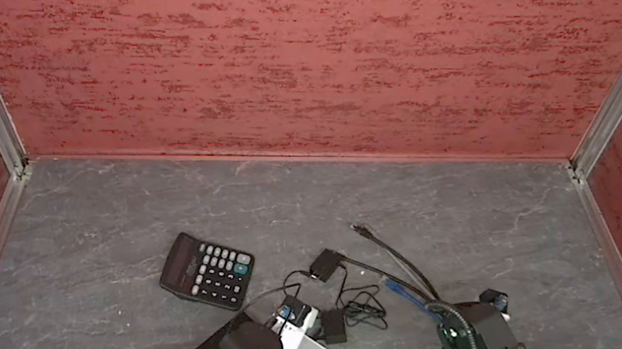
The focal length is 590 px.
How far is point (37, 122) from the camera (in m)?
1.20
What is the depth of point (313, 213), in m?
1.16
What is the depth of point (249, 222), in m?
1.14
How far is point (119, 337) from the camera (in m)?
0.98
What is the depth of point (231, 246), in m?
1.09
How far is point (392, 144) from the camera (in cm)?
124.6
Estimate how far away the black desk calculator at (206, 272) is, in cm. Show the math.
Edges: (197, 302), (216, 241)
Physical size ≈ 11.7 cm
Size in pixels = √((216 - 197)² + (302 - 241)²) = 64 px
Distance from the camera = focal length × physical size / size in pixels = 590 × 11.7 / 64 = 107.9 cm
